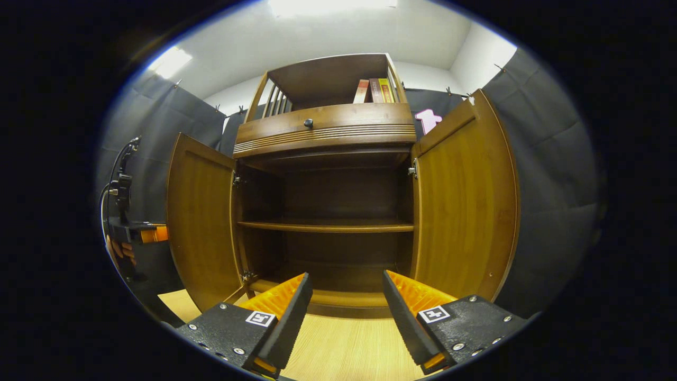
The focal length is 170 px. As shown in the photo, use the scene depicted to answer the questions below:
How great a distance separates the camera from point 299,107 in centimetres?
94.9

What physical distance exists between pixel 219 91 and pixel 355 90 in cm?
210.9

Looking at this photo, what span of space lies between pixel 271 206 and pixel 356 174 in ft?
1.479

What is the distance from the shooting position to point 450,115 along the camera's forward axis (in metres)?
0.210

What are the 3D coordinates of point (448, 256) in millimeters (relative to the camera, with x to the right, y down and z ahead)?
(194, 125, 239)

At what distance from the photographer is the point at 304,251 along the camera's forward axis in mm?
865

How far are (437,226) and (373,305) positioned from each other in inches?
14.86

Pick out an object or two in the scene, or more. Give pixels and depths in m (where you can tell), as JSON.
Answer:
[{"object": "wooden shoe cabinet", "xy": [322, 132], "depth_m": 0.449}, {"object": "light wooden floor", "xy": [344, 344]}]

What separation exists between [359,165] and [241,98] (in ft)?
5.439

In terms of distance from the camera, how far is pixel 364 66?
22.96 inches

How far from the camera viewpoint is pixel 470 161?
0.184m

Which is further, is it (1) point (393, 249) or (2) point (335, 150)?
(1) point (393, 249)

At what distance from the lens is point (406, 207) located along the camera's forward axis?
0.551 metres

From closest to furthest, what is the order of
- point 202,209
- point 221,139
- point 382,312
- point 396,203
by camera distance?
point 202,209 < point 382,312 < point 396,203 < point 221,139

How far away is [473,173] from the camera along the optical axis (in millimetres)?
182

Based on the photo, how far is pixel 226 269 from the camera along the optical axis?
0.420 meters

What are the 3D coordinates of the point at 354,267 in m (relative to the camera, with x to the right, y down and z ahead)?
(0.076, 0.425, 0.796)
